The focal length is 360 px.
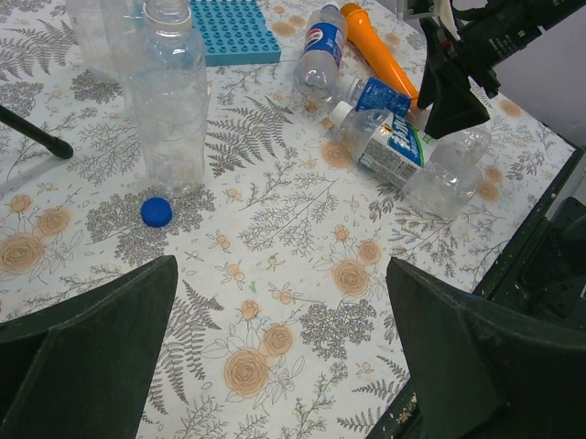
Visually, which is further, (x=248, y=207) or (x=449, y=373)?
(x=248, y=207)

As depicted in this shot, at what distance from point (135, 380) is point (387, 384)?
11.58 inches

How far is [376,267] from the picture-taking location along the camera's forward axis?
0.403m

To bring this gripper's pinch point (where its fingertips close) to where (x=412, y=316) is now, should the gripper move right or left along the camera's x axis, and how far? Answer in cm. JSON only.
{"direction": "right", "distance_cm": 4.4}

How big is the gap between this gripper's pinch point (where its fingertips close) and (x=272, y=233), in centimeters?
24.8

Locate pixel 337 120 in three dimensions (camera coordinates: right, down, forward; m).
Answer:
(0.066, -0.131, 0.459)

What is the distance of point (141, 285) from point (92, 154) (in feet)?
1.131

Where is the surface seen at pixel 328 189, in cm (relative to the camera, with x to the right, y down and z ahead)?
(5.2, -4.1, 44.3)

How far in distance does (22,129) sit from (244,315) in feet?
0.879

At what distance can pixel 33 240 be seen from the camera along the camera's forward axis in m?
0.339

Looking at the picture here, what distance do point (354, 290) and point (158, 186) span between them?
23.4cm

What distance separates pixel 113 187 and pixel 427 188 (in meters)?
0.360

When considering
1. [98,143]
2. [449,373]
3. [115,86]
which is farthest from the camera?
[115,86]

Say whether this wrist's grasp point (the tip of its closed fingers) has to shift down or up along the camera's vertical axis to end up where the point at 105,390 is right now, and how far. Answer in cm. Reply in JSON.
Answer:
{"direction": "down", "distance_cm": 2.6}

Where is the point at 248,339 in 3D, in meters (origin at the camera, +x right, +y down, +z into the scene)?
(-0.035, 0.110, 0.337)

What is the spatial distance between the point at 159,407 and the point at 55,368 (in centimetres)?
26.1

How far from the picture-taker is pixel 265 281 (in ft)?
1.209

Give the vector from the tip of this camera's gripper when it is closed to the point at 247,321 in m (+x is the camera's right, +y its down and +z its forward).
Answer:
(-0.035, 0.077, 0.195)

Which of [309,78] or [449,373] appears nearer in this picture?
[449,373]

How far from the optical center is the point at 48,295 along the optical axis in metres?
0.318

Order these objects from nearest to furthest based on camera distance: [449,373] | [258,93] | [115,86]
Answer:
[449,373] → [115,86] → [258,93]

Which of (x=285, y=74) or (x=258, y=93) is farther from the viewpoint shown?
(x=285, y=74)

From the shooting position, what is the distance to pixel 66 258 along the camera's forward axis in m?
0.337

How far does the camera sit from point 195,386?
0.308m

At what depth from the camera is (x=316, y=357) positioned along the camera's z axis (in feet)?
1.120

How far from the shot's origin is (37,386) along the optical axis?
0.067m

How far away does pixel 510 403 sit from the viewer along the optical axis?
69 mm
